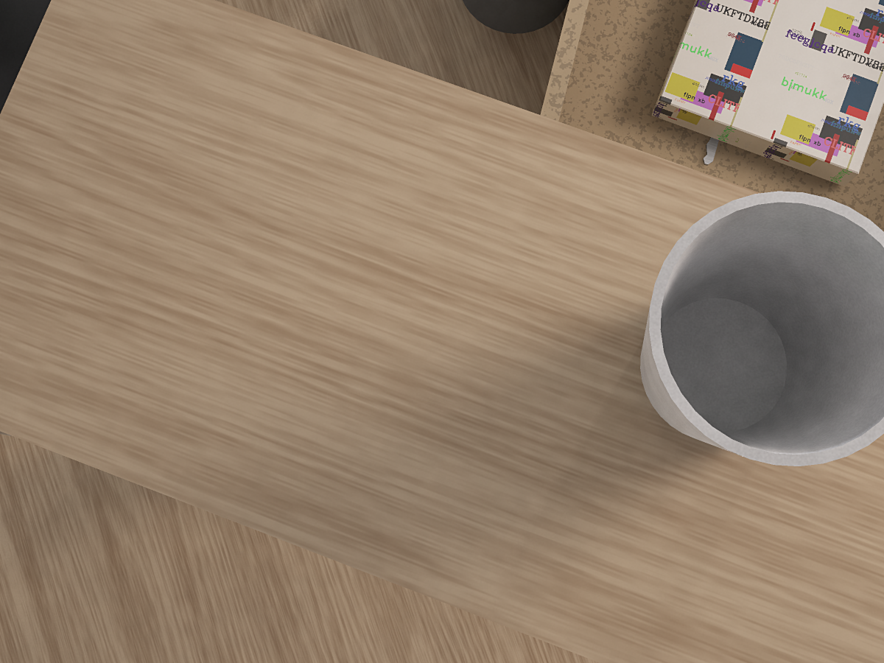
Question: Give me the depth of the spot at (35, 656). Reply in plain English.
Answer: The camera is 68.2 cm from the spot at (35, 656).

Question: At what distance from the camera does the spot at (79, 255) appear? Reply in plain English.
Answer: About 39.8 cm from the camera.

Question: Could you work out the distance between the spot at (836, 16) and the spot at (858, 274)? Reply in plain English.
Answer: 43.0 cm

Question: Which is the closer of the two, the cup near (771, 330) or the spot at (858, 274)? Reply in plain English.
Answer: The spot at (858, 274), I think.

